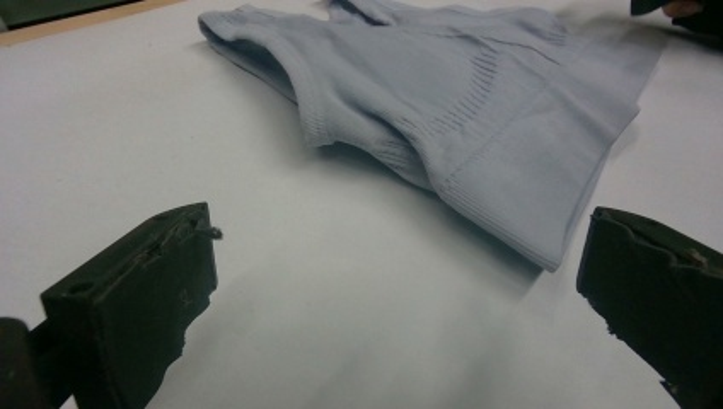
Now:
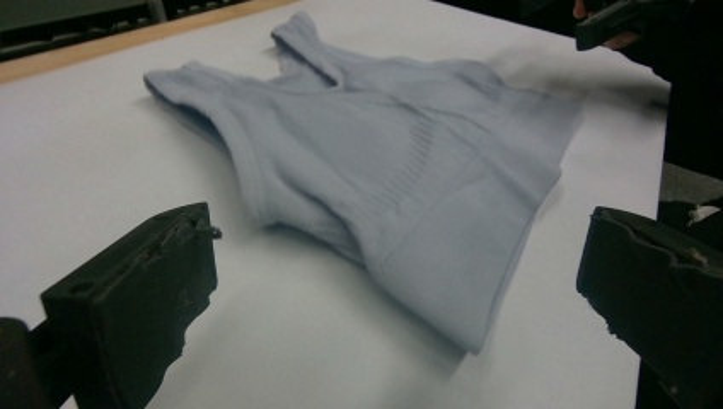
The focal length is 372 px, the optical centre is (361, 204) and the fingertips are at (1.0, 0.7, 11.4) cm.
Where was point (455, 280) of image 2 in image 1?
[526, 201]
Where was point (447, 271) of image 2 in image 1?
[518, 192]
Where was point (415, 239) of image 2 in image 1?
[482, 158]
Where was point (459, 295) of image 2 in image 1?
[532, 215]
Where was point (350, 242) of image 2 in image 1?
[411, 161]
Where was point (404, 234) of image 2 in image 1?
[471, 153]
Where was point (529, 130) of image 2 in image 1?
[602, 68]
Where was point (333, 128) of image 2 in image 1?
[391, 55]
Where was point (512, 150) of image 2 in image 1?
[585, 83]
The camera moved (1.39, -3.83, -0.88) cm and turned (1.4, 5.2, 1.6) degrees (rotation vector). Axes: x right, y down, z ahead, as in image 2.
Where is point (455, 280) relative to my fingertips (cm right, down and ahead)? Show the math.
In image 1: (526, 201)
Lens distortion: small
With the camera's turn undone = (526, 201) rotated by (-1.4, -5.2, -1.6) degrees = (487, 206)
Parallax in y = 206 - 280 = -74 px
Pixels from centre = 206 - 204 = 2 px
Depth = (focal length * move down - pixels from centre * move ahead) / parallax = (372 * (-3.83) - 2 * (-0.88)) / (-74) = (-1424.76 - (-1.76)) / (-74) = -1423 / (-74) = 19.2 cm
Right of the camera = (x - centre x) * depth / focal length = (455 - 361) * 19.2 / 372 = 4.9 cm
Down from the camera = (y - centre y) * depth / focal length = (280 - 204) * 19.2 / 372 = 3.9 cm
From the fingertips = (right, down, depth) - fingertips = (4.9, 3.9, 19.2) - (1.0, 0.7, 11.4) = (3.9, 3.2, 7.8) cm
Between the fingers? no
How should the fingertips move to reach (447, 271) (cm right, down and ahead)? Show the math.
In image 1: (518, 192)
Lens distortion: small
With the camera's turn undone = (518, 192) rotated by (-1.4, -5.2, -1.6) degrees = (479, 198)
Parallax in y = 198 - 271 = -73 px
Pixels from centre = 198 - 204 = -6 px
Depth = (focal length * move down - pixels from centre * move ahead) / parallax = (372 * (-3.83) - (-6) * (-0.88)) / (-73) = (-1424.76 - 5.28) / (-73) = -1430.04 / (-73) = 19.6 cm
Right of the camera = (x - centre x) * depth / focal length = (447 - 361) * 19.6 / 372 = 4.5 cm
Down from the camera = (y - centre y) * depth / focal length = (271 - 204) * 19.6 / 372 = 3.5 cm
From the fingertips = (right, down, depth) - fingertips = (4.5, 3.5, 19.6) - (1.0, 0.7, 11.4) = (3.5, 2.8, 8.2) cm
Between the fingers? no
